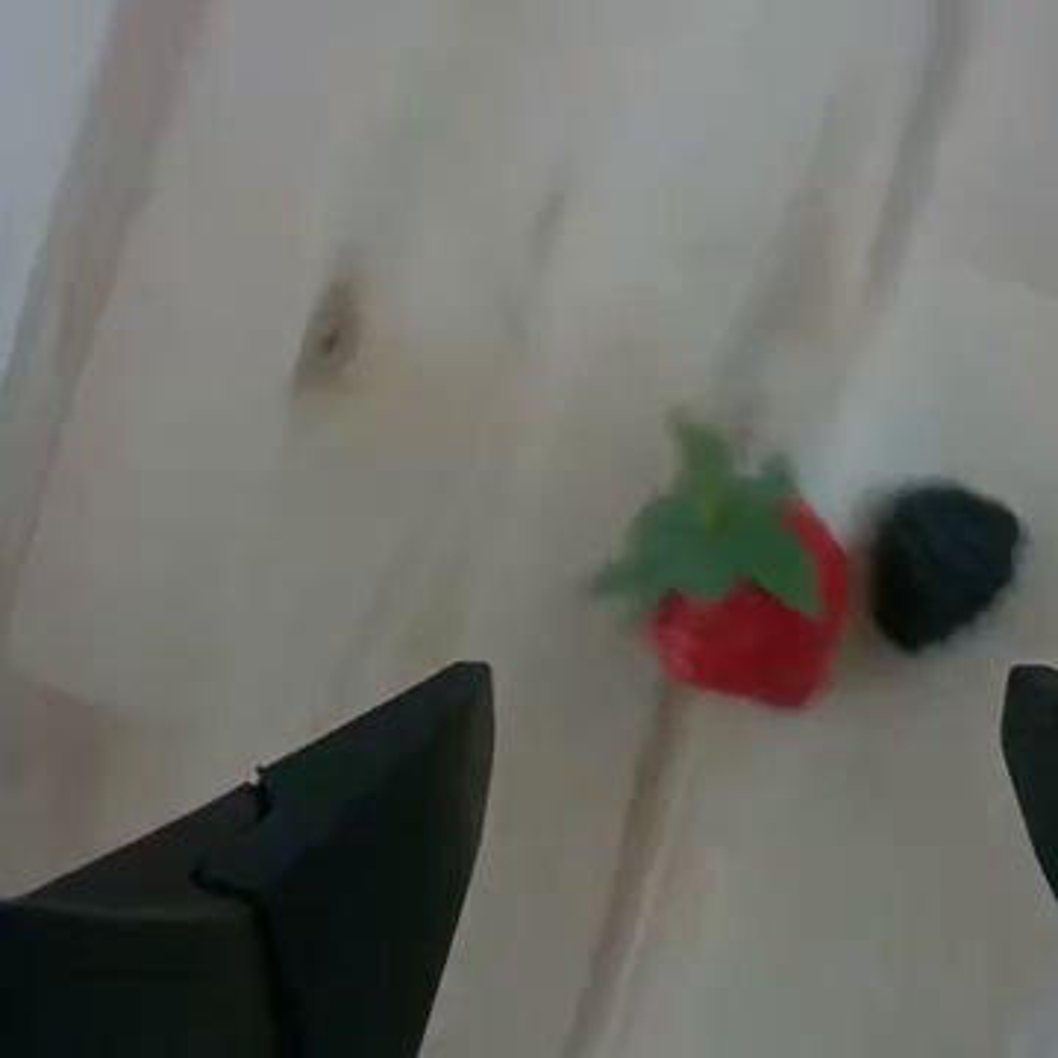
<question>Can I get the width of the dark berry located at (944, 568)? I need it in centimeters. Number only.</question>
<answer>2.3</answer>
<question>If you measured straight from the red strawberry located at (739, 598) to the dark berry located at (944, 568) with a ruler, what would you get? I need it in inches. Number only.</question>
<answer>1.3</answer>
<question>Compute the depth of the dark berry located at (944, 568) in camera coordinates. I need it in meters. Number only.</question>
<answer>0.145</answer>
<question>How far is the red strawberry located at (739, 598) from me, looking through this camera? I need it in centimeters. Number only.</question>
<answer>14.0</answer>
